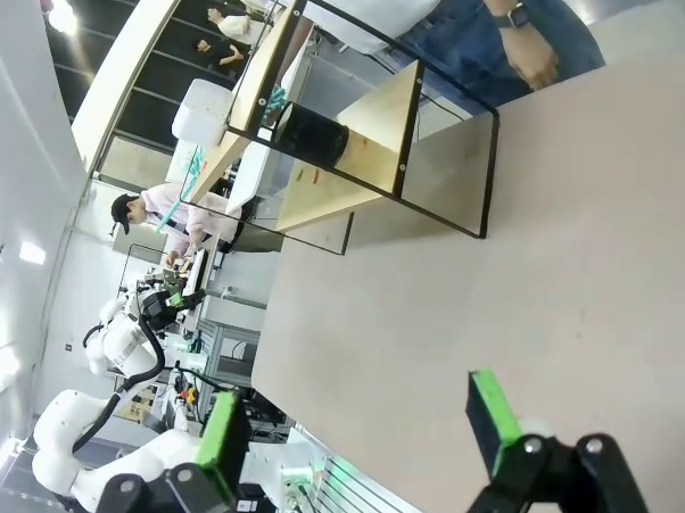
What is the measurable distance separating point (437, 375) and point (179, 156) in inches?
204.59

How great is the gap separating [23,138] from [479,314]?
3509mm

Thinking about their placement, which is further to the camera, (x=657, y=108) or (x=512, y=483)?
(x=657, y=108)

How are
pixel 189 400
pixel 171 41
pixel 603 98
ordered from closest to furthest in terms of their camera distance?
1. pixel 603 98
2. pixel 189 400
3. pixel 171 41

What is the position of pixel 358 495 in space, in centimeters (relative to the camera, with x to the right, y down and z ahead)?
(3.6, 52.4, 79.7)

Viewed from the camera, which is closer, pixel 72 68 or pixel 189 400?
pixel 189 400

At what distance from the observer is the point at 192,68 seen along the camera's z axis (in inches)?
194.42

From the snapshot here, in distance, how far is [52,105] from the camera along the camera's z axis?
2.77 m

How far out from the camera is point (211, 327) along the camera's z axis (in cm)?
247.9

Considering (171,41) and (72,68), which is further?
(171,41)

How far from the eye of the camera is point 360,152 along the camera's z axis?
56.5 centimetres

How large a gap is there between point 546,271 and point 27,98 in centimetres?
338.0

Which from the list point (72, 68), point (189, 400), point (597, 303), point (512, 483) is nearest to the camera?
point (512, 483)

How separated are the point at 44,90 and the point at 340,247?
3.14m

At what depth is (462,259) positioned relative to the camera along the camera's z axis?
1.836 ft

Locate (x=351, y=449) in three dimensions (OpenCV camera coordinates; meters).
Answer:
(0.014, 0.330, 0.648)

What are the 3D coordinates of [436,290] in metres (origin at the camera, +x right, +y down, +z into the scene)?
(0.138, 0.050, 0.590)

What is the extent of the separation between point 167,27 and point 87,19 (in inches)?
46.26

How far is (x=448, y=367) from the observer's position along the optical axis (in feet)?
1.71

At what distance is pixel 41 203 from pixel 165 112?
215.0 cm

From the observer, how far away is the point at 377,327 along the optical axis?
697 millimetres

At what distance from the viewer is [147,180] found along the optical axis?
4.91 metres

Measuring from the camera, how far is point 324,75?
7.835 feet
